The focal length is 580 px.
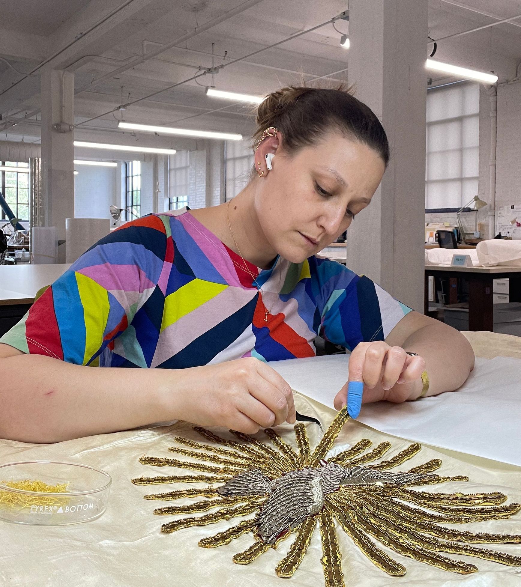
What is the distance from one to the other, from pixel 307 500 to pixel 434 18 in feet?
24.5

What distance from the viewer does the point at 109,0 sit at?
5.59m

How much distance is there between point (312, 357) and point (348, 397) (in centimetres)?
42

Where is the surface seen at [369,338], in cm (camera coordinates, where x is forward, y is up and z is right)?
(124, -10, 23)

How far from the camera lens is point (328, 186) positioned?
96cm

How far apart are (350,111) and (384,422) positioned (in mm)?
537

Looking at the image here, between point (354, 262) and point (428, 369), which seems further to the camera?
point (354, 262)

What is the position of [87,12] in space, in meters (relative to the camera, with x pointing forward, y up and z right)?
(6.09, 2.94, -1.82)

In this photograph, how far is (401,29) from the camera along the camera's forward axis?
87.9 inches

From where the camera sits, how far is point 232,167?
45.6 ft

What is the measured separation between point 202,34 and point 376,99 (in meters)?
6.12

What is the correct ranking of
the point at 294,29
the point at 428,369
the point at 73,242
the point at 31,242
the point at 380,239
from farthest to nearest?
the point at 294,29 → the point at 31,242 → the point at 73,242 → the point at 380,239 → the point at 428,369

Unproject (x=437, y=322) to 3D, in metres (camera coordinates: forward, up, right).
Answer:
(1.21, -0.06, 0.37)

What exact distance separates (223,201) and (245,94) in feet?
17.1

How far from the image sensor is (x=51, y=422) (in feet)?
2.41

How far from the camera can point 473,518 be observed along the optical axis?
0.53 meters

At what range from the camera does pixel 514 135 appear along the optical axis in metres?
8.83

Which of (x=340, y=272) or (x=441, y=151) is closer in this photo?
(x=340, y=272)

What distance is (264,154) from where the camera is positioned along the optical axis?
108 cm

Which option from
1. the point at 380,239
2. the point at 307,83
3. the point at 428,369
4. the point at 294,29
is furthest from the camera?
the point at 294,29

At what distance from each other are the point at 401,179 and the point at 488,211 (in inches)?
300

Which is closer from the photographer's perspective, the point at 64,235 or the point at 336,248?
the point at 64,235

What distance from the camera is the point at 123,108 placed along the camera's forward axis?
10.9 metres
